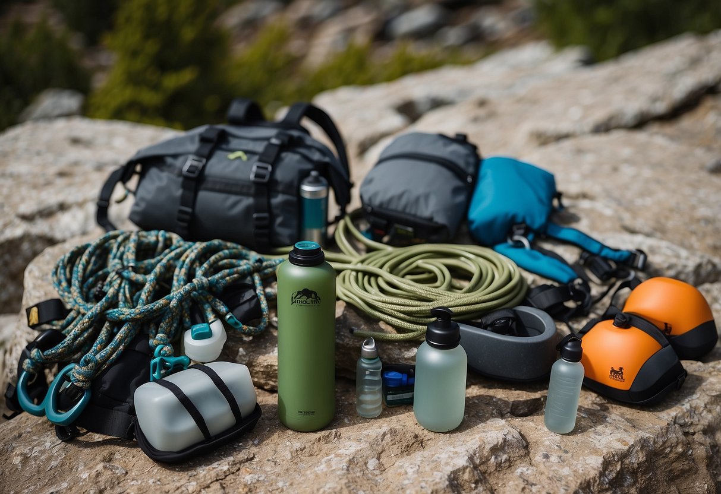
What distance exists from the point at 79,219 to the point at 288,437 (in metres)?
2.75

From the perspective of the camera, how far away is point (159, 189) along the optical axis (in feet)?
10.8

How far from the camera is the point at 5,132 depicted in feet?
18.6

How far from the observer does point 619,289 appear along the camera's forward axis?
3045 mm

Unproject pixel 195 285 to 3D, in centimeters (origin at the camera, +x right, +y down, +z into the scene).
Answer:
(-79, 19, 269)

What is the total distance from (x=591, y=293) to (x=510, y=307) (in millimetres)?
617

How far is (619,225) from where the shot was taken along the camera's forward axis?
380cm

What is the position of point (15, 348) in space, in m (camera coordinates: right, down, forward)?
(-1.79, 0.53, 2.94)

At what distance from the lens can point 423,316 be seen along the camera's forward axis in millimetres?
2740

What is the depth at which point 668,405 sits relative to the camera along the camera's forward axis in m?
2.53

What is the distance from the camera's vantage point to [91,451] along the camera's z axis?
89.7 inches

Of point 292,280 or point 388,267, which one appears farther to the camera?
point 388,267

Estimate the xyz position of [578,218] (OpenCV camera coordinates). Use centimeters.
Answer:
(150, -20, 389)

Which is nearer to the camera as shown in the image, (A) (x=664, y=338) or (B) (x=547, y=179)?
(A) (x=664, y=338)

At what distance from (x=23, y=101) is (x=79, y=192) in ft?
20.4

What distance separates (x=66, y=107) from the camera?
347 inches

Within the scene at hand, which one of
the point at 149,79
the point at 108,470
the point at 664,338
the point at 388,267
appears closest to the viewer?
the point at 108,470

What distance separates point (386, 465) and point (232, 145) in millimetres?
2074

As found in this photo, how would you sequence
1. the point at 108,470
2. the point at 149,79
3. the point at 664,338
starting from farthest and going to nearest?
1. the point at 149,79
2. the point at 664,338
3. the point at 108,470

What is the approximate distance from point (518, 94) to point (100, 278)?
527 centimetres

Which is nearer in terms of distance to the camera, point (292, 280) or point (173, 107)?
point (292, 280)

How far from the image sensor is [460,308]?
2.69 m

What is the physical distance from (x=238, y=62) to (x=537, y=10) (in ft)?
20.9
